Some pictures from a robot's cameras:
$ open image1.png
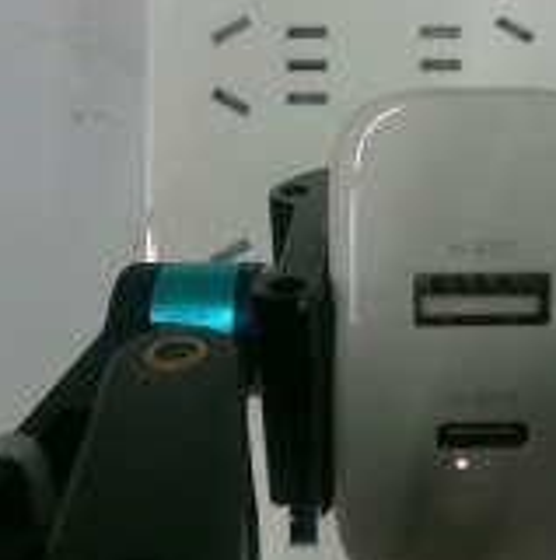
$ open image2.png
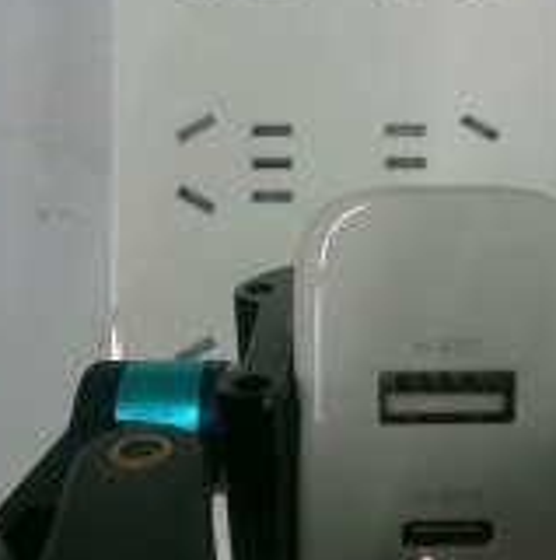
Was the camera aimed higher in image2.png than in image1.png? Yes.
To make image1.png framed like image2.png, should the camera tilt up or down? Up.
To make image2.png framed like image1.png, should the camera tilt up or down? Down.
